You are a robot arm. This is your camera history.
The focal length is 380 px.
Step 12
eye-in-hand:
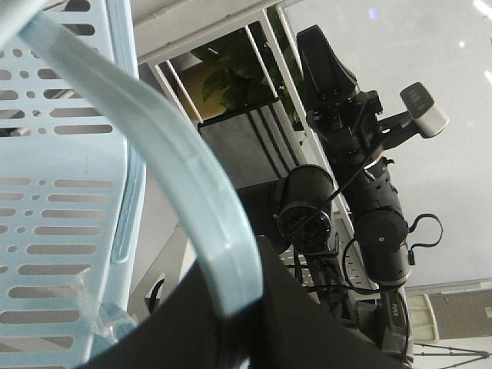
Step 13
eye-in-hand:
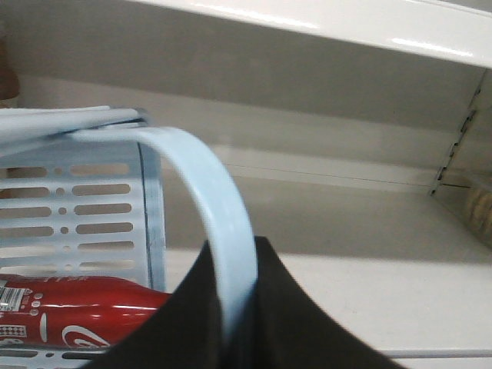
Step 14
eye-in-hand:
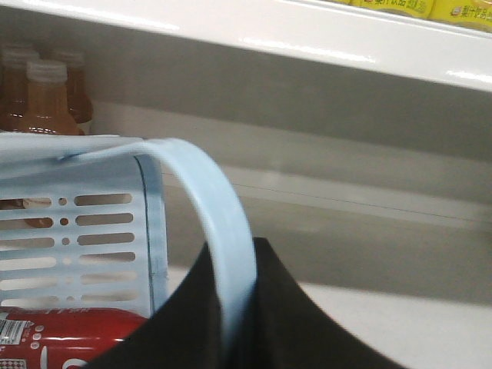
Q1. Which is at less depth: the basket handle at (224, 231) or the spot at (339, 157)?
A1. The basket handle at (224, 231)

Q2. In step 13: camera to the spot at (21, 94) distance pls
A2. 0.550m

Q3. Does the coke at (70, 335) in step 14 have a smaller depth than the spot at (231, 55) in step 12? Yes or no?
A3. Yes

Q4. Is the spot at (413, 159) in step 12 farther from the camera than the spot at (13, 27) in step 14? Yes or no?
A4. Yes

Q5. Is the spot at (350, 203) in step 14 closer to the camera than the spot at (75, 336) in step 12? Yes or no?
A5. No

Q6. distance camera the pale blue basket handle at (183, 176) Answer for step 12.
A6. 0.077m

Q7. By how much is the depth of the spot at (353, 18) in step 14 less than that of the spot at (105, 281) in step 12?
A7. 0.051m

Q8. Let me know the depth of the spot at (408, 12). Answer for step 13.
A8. 0.212m

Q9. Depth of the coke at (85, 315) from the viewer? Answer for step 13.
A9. 0.236m

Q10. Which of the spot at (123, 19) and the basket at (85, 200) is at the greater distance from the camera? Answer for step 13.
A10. The spot at (123, 19)

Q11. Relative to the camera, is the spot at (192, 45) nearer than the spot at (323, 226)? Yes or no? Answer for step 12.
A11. No

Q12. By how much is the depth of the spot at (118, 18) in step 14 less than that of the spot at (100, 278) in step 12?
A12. 0.061m

